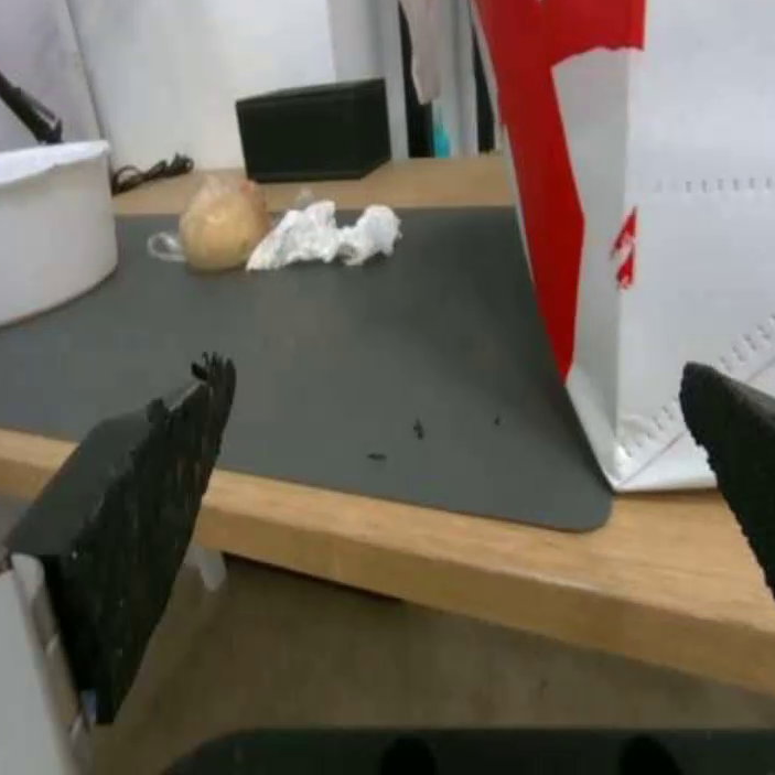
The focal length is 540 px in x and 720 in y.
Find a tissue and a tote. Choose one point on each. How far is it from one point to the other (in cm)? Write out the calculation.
Tissue: at (326, 236), depth: about 50.4 cm
Tote: at (766, 201), depth: about 18.6 cm
Difference across the image: about 21.3 cm
Depth difference = 50.4 - 18.6 = 31.8 cm
Distance = sqrt(difference across the image^2 + depth difference^2) = sqrt(21.3^2 + 31.8^2) = 38.3 cm
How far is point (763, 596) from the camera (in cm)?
18.6
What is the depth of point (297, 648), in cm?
118.3
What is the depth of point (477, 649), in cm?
113.5
